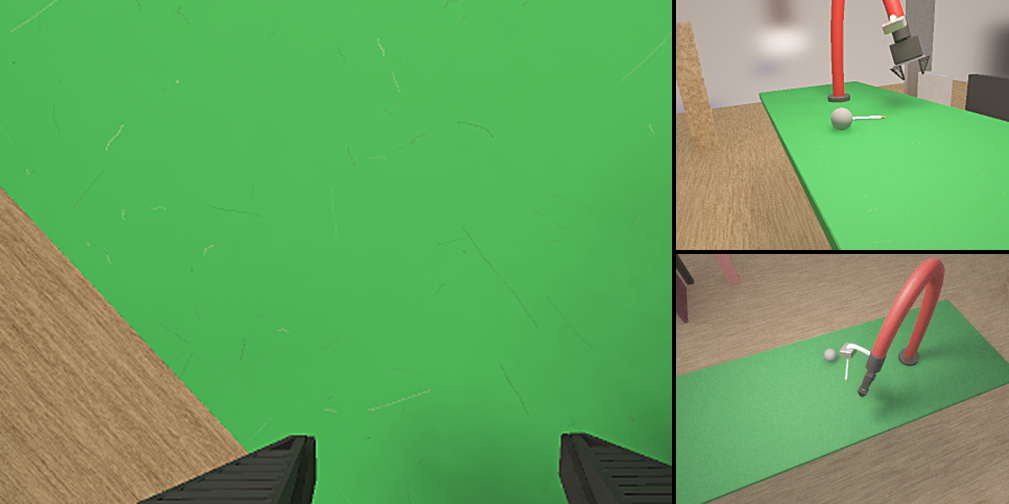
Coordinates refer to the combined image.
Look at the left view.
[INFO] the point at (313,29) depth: 248 mm.
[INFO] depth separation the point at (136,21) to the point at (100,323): 1151 mm.
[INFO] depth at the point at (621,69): 211 mm.
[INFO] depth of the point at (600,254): 226 mm.
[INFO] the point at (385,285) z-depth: 261 mm.
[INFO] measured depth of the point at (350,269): 265 mm.
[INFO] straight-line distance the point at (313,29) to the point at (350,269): 86 mm.
